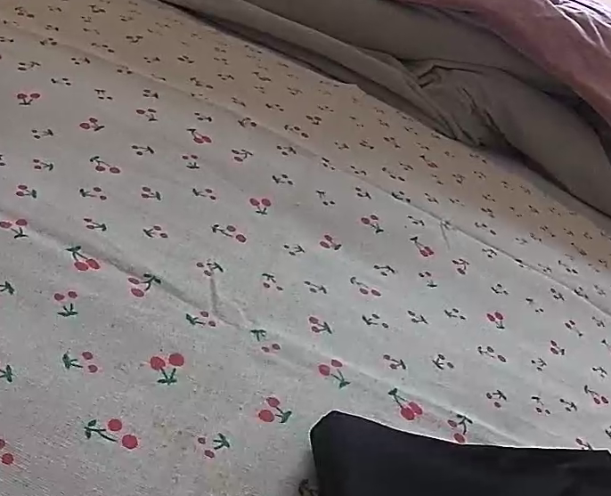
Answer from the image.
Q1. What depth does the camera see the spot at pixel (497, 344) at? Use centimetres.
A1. 35.8 centimetres

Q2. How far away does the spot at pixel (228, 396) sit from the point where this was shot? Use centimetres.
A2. 24.6 centimetres

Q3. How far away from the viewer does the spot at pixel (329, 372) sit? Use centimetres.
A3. 27.9 centimetres

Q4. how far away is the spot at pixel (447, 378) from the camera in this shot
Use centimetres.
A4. 31.2 centimetres

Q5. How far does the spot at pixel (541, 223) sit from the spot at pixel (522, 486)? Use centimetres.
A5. 35.1 centimetres

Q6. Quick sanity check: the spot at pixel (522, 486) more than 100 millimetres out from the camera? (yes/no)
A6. Yes

